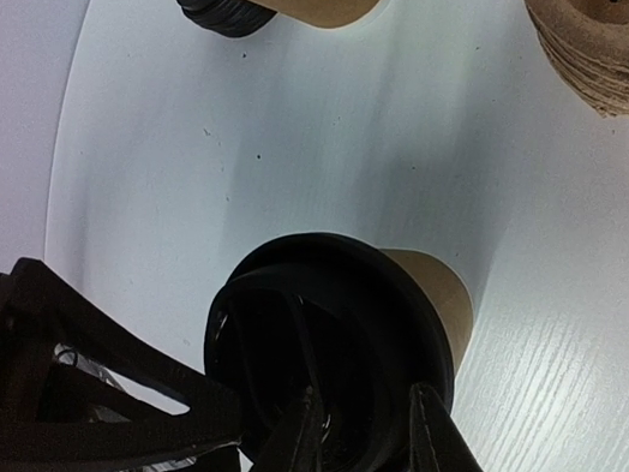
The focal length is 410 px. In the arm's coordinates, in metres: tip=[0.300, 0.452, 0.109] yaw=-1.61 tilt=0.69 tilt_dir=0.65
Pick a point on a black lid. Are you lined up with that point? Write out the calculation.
Black lid: at (226, 15)
Where the gripper would land if lowered straight down: (374, 400)
Gap right in the image ≈ -0.141 m
Gap up in the image ≈ 0.178 m
Image right, in the arm's axes = (cos(yaw), sin(yaw)) = (cos(-1.61), sin(-1.61)) = (-0.039, -0.999)
Image up, in the arm's axes = (-sin(yaw), cos(yaw)) = (0.999, -0.039)
Move = gap right × image right + gap up × image up = -0.141 × (-0.039, -0.999) + 0.178 × (0.999, -0.039) = (0.183, 0.134) m
Goal = tip + move = (0.300, 0.452) + (0.183, 0.134) = (0.483, 0.586) m
Length of the move = √(0.183² + 0.134²) = 0.227 m
Lined up (within 0.02 m)? 0.227 ≥ 0.02, so no
